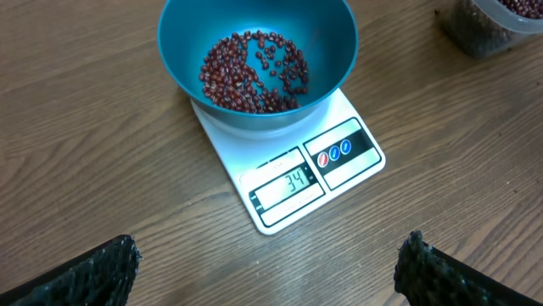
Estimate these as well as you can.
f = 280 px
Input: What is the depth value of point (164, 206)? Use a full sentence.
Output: From the viewpoint of this photo, point (164, 206) is 272 mm away.
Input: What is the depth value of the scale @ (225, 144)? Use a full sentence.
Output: From the viewpoint of this photo, the scale @ (225, 144) is 275 mm away.
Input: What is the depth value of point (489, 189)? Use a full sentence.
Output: From the viewpoint of this photo, point (489, 189) is 299 mm away.
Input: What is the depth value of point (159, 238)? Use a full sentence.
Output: From the viewpoint of this photo, point (159, 238) is 261 mm away.
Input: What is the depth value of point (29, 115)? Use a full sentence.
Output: From the viewpoint of this photo, point (29, 115) is 299 mm away.
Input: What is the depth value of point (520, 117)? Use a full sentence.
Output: From the viewpoint of this photo, point (520, 117) is 334 mm away.
